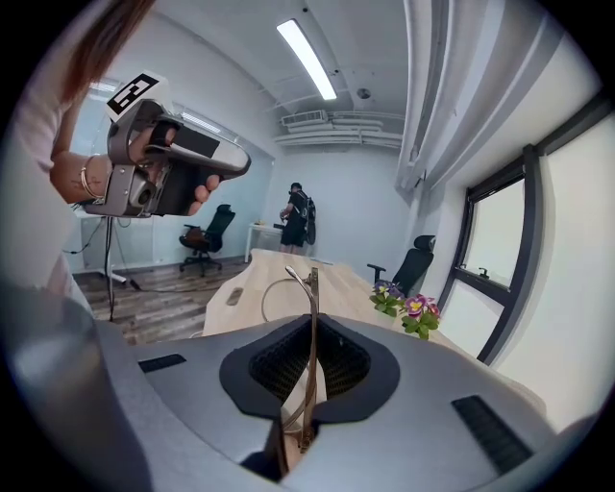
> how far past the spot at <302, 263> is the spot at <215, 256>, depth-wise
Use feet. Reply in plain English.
The distance from the camera to the spot at <215, 256> exceeds that to the spot at <302, 263> by 5.0 feet.
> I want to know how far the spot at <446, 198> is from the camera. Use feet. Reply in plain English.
The distance between the lens and the spot at <446, 198> is 3.8 feet.
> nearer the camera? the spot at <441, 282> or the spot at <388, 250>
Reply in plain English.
Out of the spot at <441, 282> and the spot at <388, 250>, closest to the camera is the spot at <441, 282>.
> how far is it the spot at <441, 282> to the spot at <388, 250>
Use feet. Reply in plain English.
Measured point to point, the spot at <441, 282> and the spot at <388, 250> are 3.9 feet apart.
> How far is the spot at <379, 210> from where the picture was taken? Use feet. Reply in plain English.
The camera sees the spot at <379, 210> at a depth of 7.9 feet.
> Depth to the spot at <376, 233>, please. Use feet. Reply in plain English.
The camera is separated from the spot at <376, 233> by 8.0 feet.
